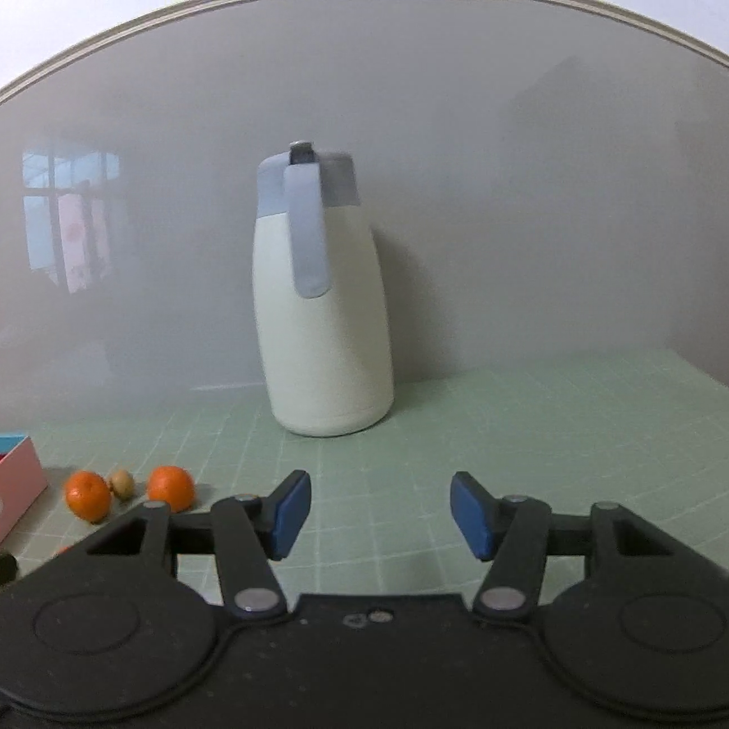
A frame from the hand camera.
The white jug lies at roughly 13.6 in from the camera.
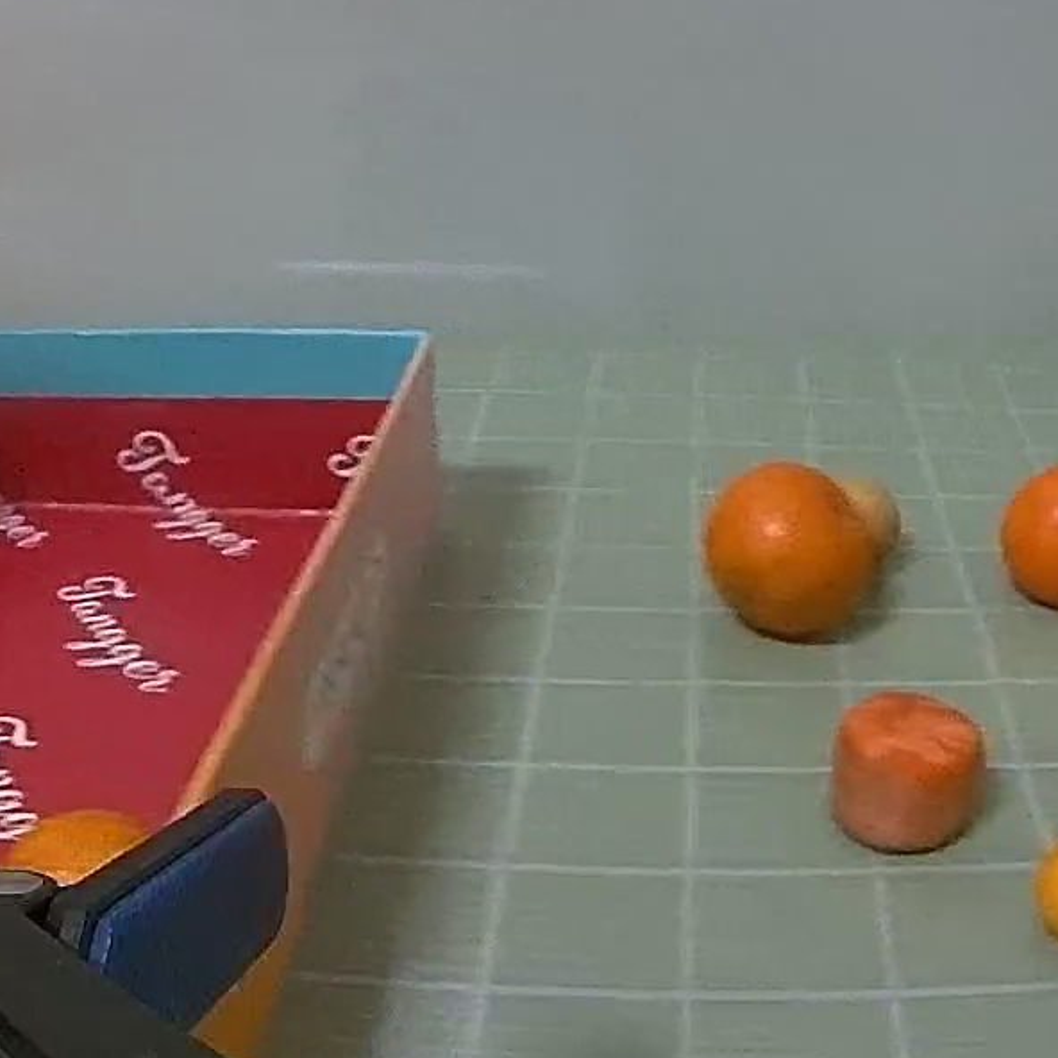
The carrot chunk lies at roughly 9.9 in from the camera.
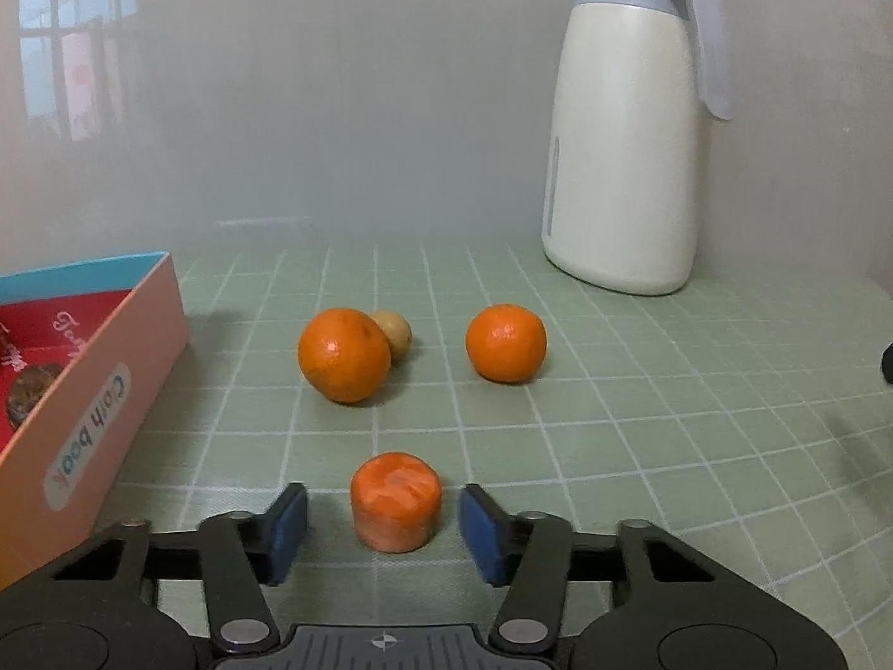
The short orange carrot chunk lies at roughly 5.5 in from the camera.
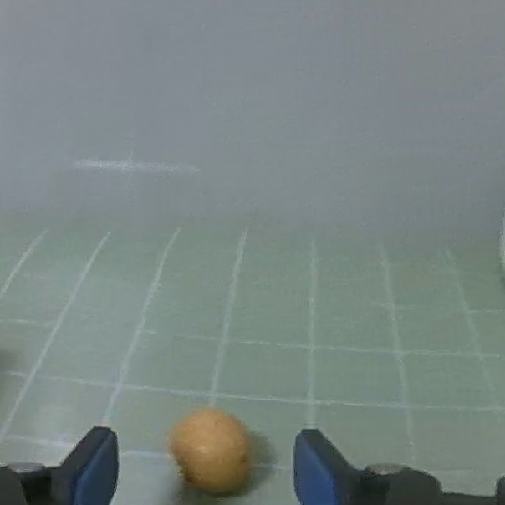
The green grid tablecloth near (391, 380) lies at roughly 9.2 in from the camera.
